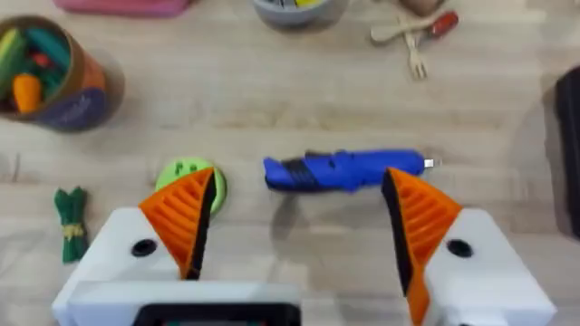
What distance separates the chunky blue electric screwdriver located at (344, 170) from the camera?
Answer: 41.0 cm from the camera.
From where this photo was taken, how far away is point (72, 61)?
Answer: Around 39.6 cm.
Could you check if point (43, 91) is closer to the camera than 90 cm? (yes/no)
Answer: yes
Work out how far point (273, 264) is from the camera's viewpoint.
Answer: Estimated at 42.7 cm.
